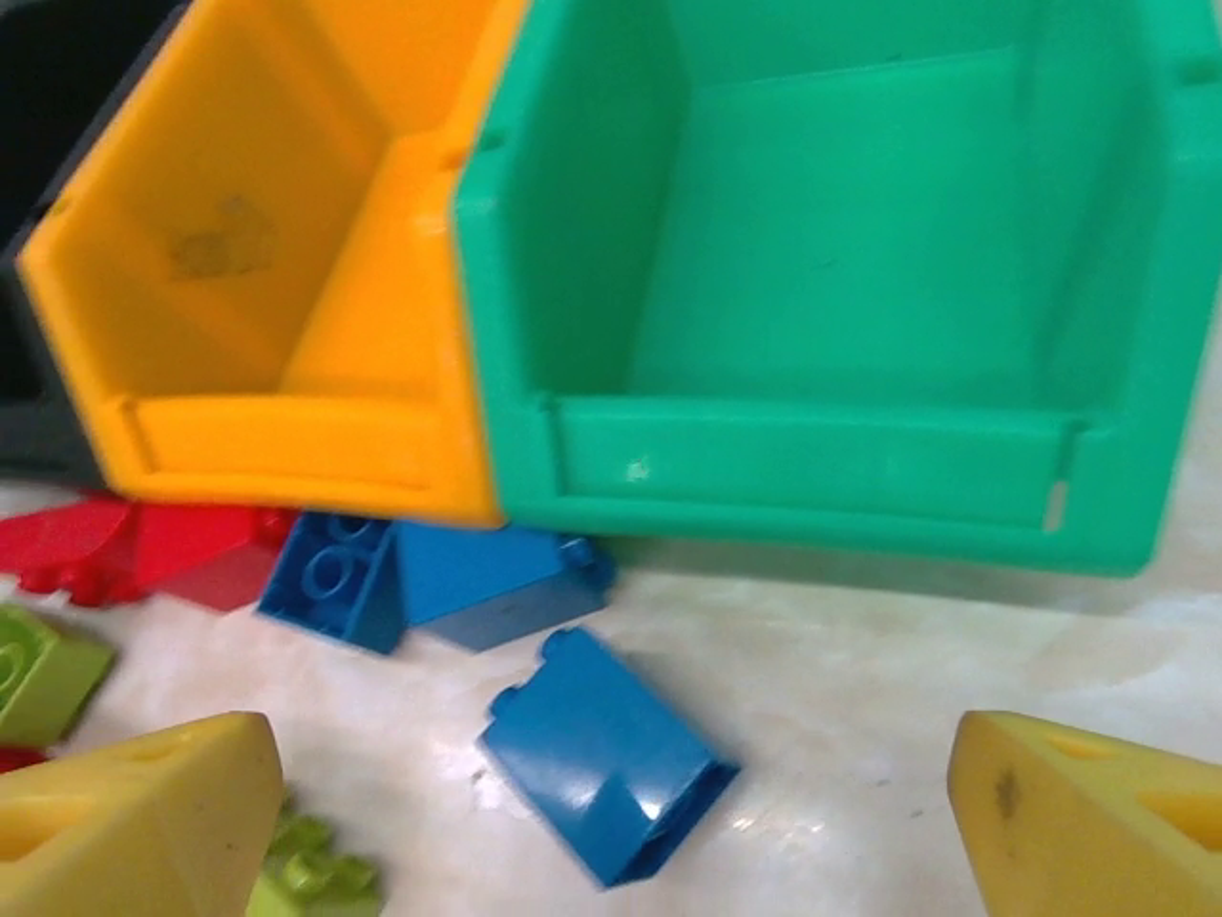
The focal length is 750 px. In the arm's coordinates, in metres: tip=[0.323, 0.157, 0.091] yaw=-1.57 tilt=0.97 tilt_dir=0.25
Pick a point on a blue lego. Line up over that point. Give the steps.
Blue lego: at (596, 753)
Spot straight below the gripper: (707, 782)
Error right in the picture ~ -0.021 m
Error up in the picture ~ 0.006 m
Picture right, in the arm's axes = (cos(yaw), sin(yaw)) = (cos(-1.57), sin(-1.57)) = (0.001, -1.000)
Picture up, in the arm's axes = (-sin(yaw), cos(yaw)) = (1.000, 0.001)
Move = error right * picture right + error up * picture up = -0.021 * (0.001, -1.000) + 0.006 * (1.000, 0.001) = (0.006, 0.021) m
New position = tip + move = (0.323, 0.157) + (0.006, 0.021) = (0.329, 0.178) m
Distance to move = sqrt(0.006**2 + 0.021**2) = 0.022 m
Already lined up (within 0.02 m)? 0.022 >= 0.02, so no
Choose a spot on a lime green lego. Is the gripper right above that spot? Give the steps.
Lime green lego: at (52, 667)
Spot straight below the gripper: (707, 782)
Error right in the picture ~ -0.190 m
Error up in the picture ~ 0.035 m
Picture right, in the arm's axes = (cos(yaw), sin(yaw)) = (cos(-1.57), sin(-1.57)) = (0.001, -1.000)
Picture up, in the arm's axes = (-sin(yaw), cos(yaw)) = (1.000, 0.001)
Move = error right * picture right + error up * picture up = -0.190 * (0.001, -1.000) + 0.035 * (1.000, 0.001) = (0.035, 0.190) m
New position = tip + move = (0.323, 0.157) + (0.035, 0.190) = (0.358, 0.347) m
Distance to move = sqrt(0.035**2 + 0.190**2) = 0.193 m
Lined up (within 0.02 m)? 0.193 >= 0.02, so no
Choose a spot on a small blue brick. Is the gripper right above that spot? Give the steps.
Small blue brick: at (482, 591)
Spot straight below the gripper: (707, 782)
Error right in the picture ~ -0.048 m
Error up in the picture ~ 0.041 m
Picture right, in the arm's axes = (cos(yaw), sin(yaw)) = (cos(-1.57), sin(-1.57)) = (0.001, -1.000)
Picture up, in the arm's axes = (-sin(yaw), cos(yaw)) = (1.000, 0.001)
Move = error right * picture right + error up * picture up = -0.048 * (0.001, -1.000) + 0.041 * (1.000, 0.001) = (0.041, 0.048) m
New position = tip + move = (0.323, 0.157) + (0.041, 0.048) = (0.364, 0.205) m
Distance to move = sqrt(0.041**2 + 0.048**2) = 0.063 m
Lined up (within 0.02 m)? 0.063 >= 0.02, so no
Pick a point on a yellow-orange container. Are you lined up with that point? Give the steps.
Yellow-orange container: at (239, 272)
Spot straight below the gripper: (707, 782)
Error right in the picture ~ -0.134 m
Error up in the picture ~ 0.147 m
Picture right, in the arm's axes = (cos(yaw), sin(yaw)) = (cos(-1.57), sin(-1.57)) = (0.001, -1.000)
Picture up, in the arm's axes = (-sin(yaw), cos(yaw)) = (1.000, 0.001)
Move = error right * picture right + error up * picture up = -0.134 * (0.001, -1.000) + 0.147 * (1.000, 0.001) = (0.147, 0.134) m
New position = tip + move = (0.323, 0.157) + (0.147, 0.134) = (0.470, 0.291) m
Distance to move = sqrt(0.147**2 + 0.134**2) = 0.199 m
Lined up (within 0.02 m)? 0.199 >= 0.02, so no
